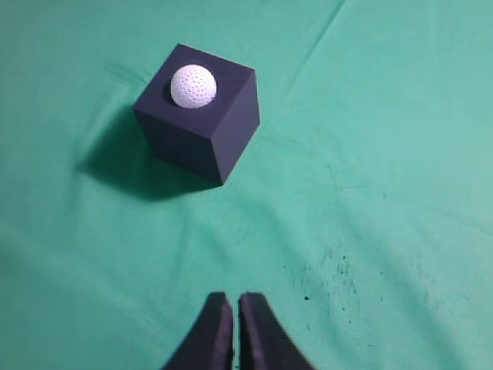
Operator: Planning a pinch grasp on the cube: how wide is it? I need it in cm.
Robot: 10.9
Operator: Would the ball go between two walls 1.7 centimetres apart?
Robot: No
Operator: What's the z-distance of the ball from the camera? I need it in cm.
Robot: 40.6
